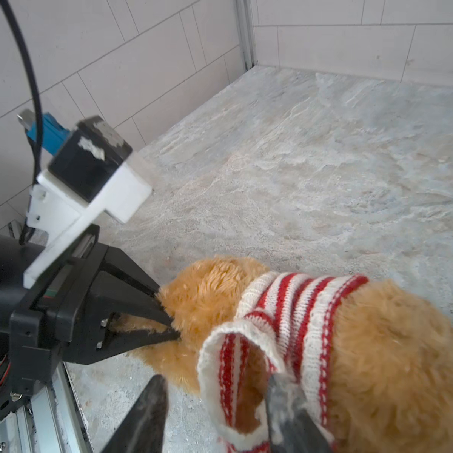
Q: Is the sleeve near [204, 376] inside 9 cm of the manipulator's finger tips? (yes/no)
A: yes
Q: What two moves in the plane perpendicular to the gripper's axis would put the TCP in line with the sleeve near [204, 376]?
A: 0.2 cm left, then 2.5 cm down
